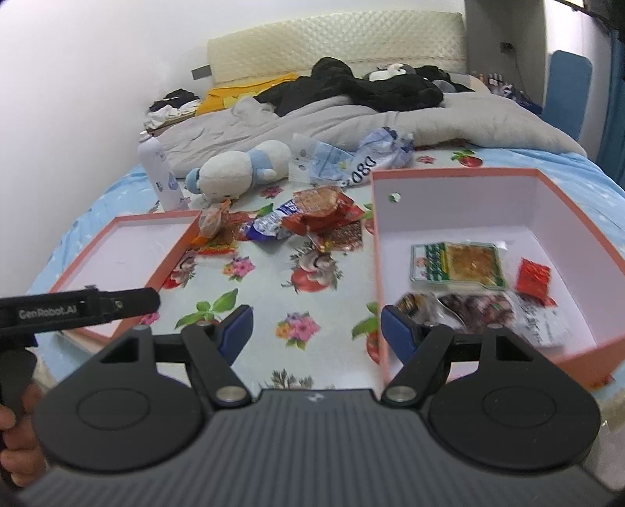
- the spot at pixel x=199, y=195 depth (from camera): 28.2 inches.
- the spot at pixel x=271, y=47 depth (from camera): 63.3 inches.
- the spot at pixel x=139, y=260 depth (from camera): 20.7 inches.
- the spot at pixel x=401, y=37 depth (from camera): 58.4 inches.
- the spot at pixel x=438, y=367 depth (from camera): 2.7 inches.
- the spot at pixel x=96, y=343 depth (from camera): 13.7 inches.
